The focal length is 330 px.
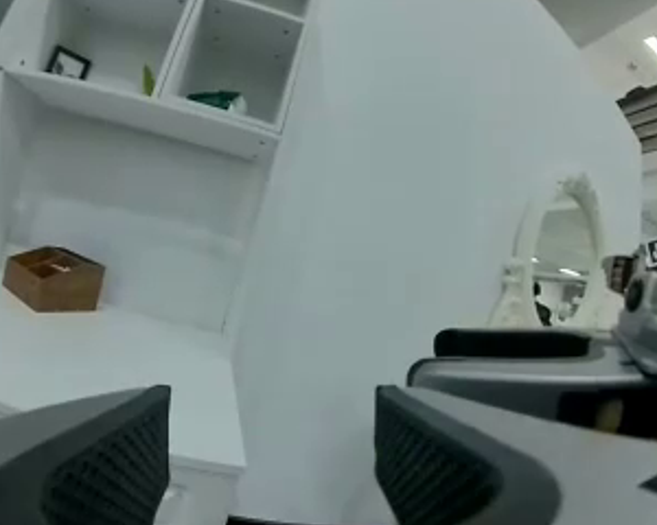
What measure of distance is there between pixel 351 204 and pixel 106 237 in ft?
2.400

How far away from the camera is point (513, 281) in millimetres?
1172

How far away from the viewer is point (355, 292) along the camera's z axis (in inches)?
40.03

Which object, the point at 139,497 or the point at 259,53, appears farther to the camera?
the point at 259,53

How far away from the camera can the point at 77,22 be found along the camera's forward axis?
0.648 m

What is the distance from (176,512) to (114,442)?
15.99 inches

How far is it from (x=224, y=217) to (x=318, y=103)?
45.3 cm

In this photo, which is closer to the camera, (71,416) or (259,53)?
(71,416)

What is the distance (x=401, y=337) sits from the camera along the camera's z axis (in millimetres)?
1077

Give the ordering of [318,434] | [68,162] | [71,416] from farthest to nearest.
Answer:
[318,434]
[68,162]
[71,416]

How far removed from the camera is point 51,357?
0.395 meters

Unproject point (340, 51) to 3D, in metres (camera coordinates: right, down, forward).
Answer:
(0.059, -0.681, 0.956)

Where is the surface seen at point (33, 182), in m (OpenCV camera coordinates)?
(-0.847, -0.222, 0.709)

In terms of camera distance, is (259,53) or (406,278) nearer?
(259,53)

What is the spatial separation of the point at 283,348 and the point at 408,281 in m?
0.445

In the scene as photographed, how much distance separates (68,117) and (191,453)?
0.973m

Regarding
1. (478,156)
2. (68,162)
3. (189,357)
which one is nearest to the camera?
(189,357)

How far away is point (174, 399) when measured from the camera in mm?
442

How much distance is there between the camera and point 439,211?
1088 mm

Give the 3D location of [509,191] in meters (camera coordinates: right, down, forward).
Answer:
(0.682, -0.253, 1.180)

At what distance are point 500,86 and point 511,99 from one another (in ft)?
0.226

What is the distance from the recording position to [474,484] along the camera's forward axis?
0.189 feet

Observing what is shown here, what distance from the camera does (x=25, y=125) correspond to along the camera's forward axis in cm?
60.2
